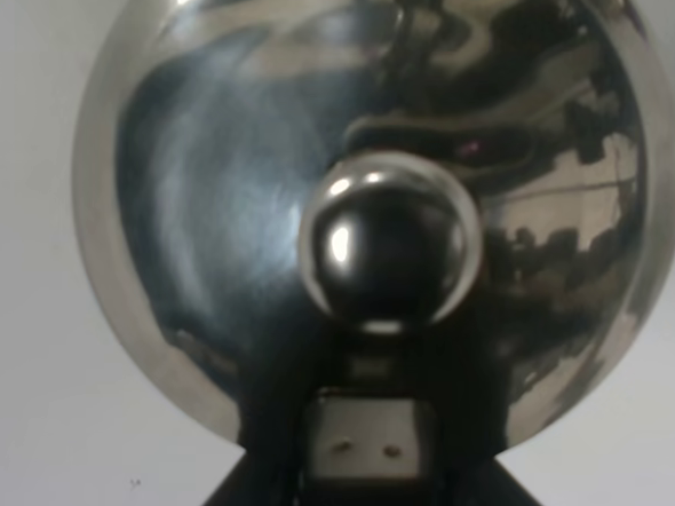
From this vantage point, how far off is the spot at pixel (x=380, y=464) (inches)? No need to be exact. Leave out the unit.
4
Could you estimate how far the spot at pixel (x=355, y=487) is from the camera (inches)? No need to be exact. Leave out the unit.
4
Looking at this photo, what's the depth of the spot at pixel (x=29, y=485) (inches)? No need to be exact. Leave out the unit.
12
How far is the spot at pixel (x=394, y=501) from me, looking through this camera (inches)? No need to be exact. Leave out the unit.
3
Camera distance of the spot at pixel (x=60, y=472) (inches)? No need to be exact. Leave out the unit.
12
